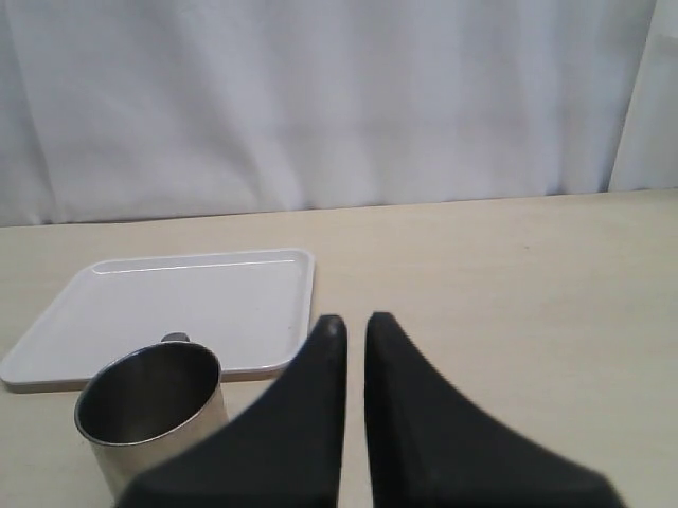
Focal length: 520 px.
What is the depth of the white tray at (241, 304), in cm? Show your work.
Physical span ≈ 27.6 cm
Opposite edges: (32, 326), (310, 308)
Span in pixels = √((310 − 32)² + (326 − 308)²) = 279 px
Distance from the camera = focal length × physical span / span in pixels = 520 × 27.6 / 279 = 51.4 cm
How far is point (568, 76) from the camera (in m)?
0.642
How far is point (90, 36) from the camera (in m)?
0.624
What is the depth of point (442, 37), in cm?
61.9
